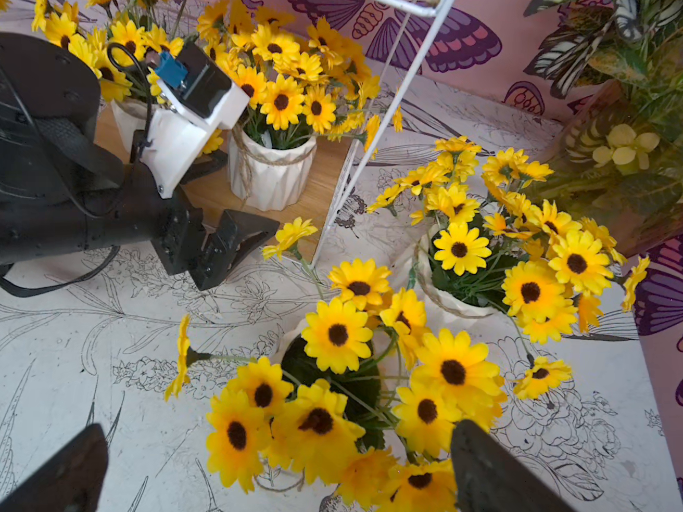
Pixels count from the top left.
The camera's distance to the spot at (x=653, y=434) is greater than its distance to the spot at (x=202, y=438) by 0.136 m.
The camera's distance to the spot at (x=678, y=85) is greater than its distance to the spot at (x=152, y=192) by 0.090 m.
The camera's distance to the spot at (x=240, y=192) is greater than its distance to the spot at (x=227, y=101) by 0.139 m.
The spot at (x=38, y=387) is at a depth of 0.246 m.
The spot at (x=678, y=85) lies at a distance from the spot at (x=227, y=101) of about 0.350 m.
The estimated distance from the spot at (x=240, y=192) to the spot at (x=38, y=387) is 0.241 m.
